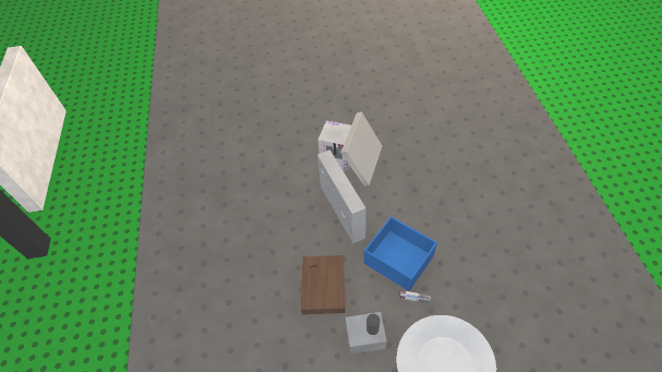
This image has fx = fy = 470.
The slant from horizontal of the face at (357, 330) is 0 deg.
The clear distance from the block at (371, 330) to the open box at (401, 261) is 0.095 meters.
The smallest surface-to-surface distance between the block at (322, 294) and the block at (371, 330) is 0.028 meters.
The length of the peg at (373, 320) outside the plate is 0.049 meters.
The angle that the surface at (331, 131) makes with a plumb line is 90 deg.
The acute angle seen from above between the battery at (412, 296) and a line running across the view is 13 deg.
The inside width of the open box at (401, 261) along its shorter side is 0.106 meters.
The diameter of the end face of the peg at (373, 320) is 0.027 meters.
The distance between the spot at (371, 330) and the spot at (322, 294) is 0.153 meters.
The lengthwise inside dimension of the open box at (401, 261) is 0.119 meters.
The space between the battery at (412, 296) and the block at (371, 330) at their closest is 0.067 meters.
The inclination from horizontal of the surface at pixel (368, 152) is 63 deg.
